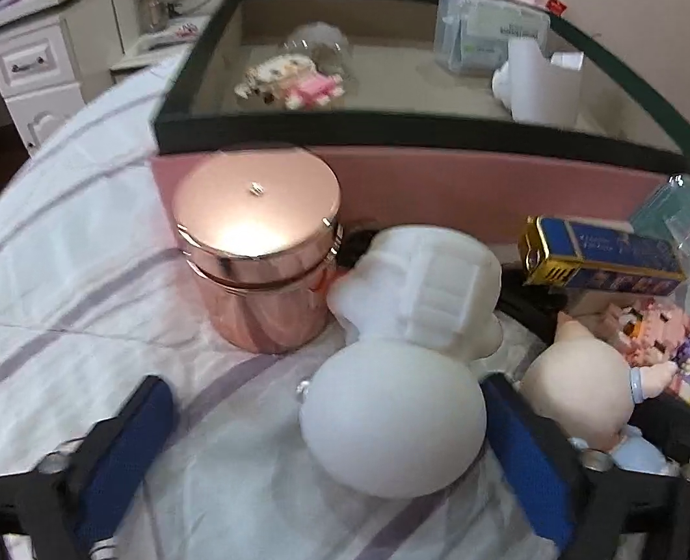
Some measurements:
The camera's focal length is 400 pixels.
At what distance from the camera does the point at column 210, row 166 appear, in cm? Reply in plain English.
=> Looking through the camera, the point at column 210, row 166 is about 10.6 centimetres away.
At what distance from the camera does the point at column 161, row 551 appear, in cm? Reply in plain English.
=> The camera is separated from the point at column 161, row 551 by 8.3 centimetres.
how far away is the point at column 439, row 336 from the camera in this shot
Measure in cm. Reply in plain English.
=> The depth at the point at column 439, row 336 is 8.9 centimetres.
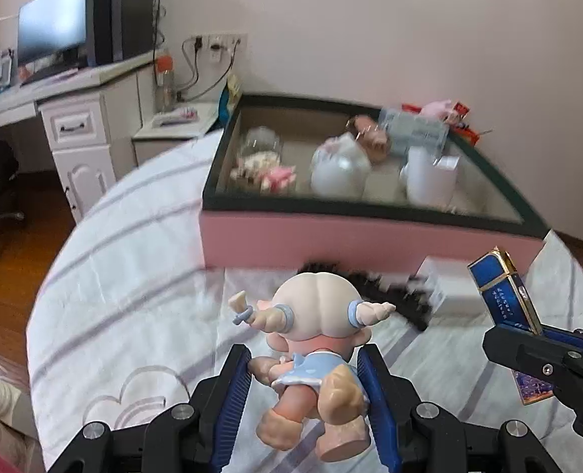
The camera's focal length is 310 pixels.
At what distance from the camera does the point at column 527, row 176 appear, in cm? Reply in plain English.
=> Looking through the camera, the point at column 527, row 176 is about 144.4 centimetres away.
At what distance from the camera does the point at column 115, row 218 appear, in cm? Reply in plain English.
=> The camera is separated from the point at column 115, row 218 by 23.3 centimetres.
how far away is the point at column 312, row 144 from the camera in this shot
Measure in cm. Reply in plain English.
=> The depth at the point at column 312, row 144 is 36.9 centimetres.
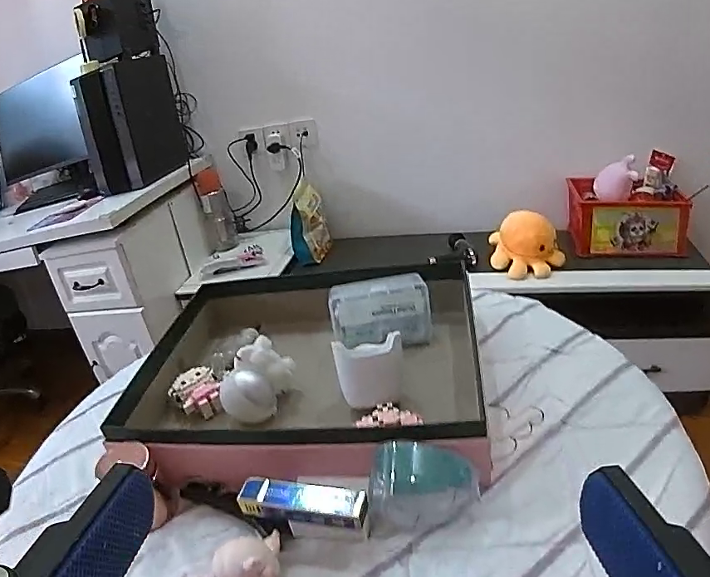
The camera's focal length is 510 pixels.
At what distance from the camera does the point at column 301, row 185 appear, in cm? Reply in plain English.
=> Looking through the camera, the point at column 301, row 185 is about 149.9 centimetres away.
At what distance from the camera does the point at column 272, row 563 appear, in cm? Reply in plain English.
=> The camera is separated from the point at column 272, row 563 by 26.3 centimetres.
how far away is the point at column 555, row 20 from the camera in this shot
Measure in cm. Reply in plain English.
=> The depth at the point at column 555, row 20 is 120.2 centimetres.
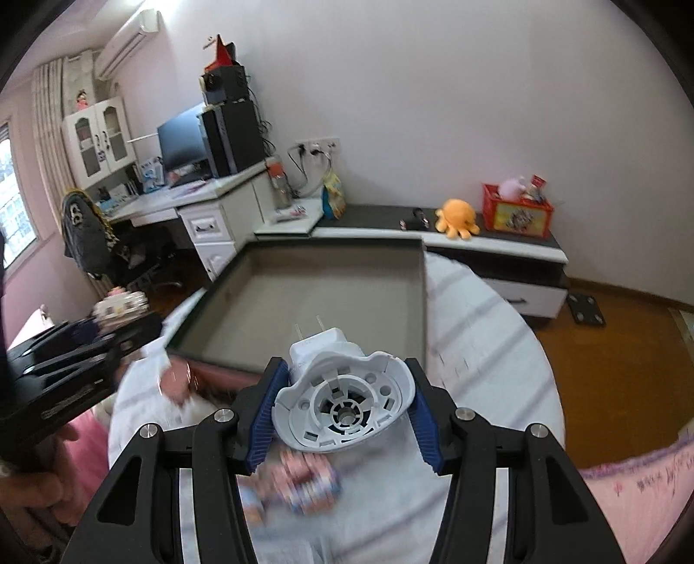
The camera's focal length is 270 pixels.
At what distance from the camera does the point at column 318, row 232 appear, in cm? Reply in plain English.
=> Looking through the camera, the point at column 318, row 232 is about 121.3 centimetres away.
At what distance from the camera does the point at column 529, row 201 appear, in cm? Reply in plain English.
=> The camera is separated from the point at column 529, row 201 by 93.8 centimetres.
how far away is the point at column 157, row 374 from the camera in this shot
Measure in cm. Reply in plain English.
=> The depth at the point at column 157, row 374 is 29.3 centimetres.
